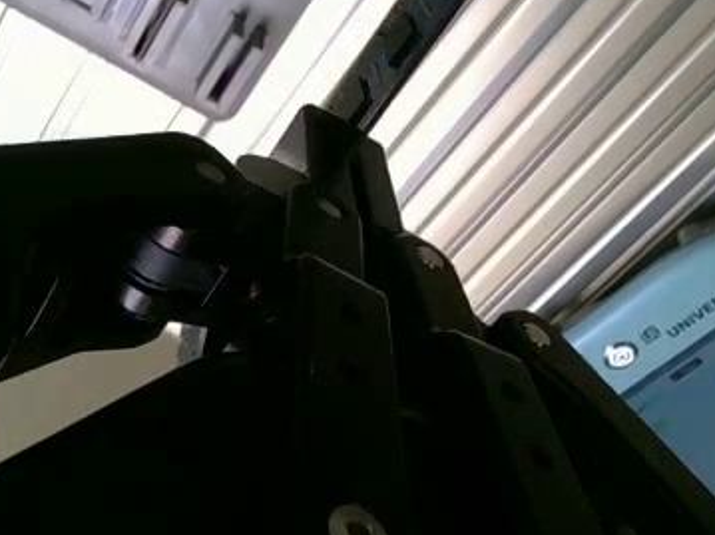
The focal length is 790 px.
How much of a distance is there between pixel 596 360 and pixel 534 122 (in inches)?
4.84

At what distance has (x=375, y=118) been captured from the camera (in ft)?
0.501

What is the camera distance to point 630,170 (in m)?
0.387

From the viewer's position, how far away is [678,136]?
37.9 cm

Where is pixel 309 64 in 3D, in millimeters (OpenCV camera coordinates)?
(-21, -91, 344)

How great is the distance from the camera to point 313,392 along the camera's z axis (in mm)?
77

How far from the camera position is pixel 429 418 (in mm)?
97

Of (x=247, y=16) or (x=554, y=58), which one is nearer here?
(x=247, y=16)

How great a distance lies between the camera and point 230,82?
1.108ft

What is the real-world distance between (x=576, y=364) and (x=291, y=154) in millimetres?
61

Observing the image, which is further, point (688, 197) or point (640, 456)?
point (688, 197)

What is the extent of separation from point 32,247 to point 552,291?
370 mm

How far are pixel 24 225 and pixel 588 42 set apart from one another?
1.034 feet

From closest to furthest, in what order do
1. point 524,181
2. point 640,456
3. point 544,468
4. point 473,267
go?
point 544,468, point 640,456, point 524,181, point 473,267

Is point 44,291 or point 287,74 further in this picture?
point 287,74

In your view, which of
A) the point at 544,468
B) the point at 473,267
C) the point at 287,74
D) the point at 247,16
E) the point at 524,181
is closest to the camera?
the point at 544,468

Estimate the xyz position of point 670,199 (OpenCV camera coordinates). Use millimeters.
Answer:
(153, -34, 399)

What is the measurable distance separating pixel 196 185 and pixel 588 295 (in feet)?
1.172

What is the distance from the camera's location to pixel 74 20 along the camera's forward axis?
1.034 feet

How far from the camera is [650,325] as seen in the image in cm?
39.4

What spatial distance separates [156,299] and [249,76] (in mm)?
253

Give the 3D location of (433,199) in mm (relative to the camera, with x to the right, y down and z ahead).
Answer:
(37, -34, 389)

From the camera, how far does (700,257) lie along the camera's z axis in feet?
1.230
